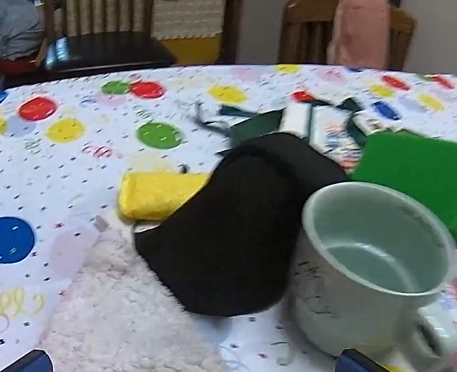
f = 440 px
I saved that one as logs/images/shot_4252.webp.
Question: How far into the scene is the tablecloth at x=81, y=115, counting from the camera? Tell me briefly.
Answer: That's 0.429 m.

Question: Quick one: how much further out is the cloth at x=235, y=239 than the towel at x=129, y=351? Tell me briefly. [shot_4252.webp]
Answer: Depth difference is 0.032 m.

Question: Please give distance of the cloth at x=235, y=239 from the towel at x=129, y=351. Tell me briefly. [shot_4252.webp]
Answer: I'd say 0.079 m.

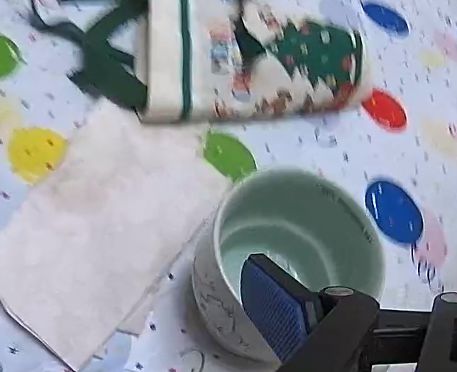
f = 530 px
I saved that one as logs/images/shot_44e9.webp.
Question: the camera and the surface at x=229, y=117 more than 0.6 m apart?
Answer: No.

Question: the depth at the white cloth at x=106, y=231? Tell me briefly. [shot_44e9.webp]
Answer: 0.289 m or so.

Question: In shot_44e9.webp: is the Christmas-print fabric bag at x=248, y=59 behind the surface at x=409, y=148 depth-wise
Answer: No.

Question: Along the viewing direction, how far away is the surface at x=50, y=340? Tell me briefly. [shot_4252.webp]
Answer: The surface at x=50, y=340 sits about 0.194 m away.

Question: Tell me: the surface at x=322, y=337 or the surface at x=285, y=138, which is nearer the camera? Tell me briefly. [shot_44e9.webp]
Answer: The closer one is the surface at x=322, y=337.

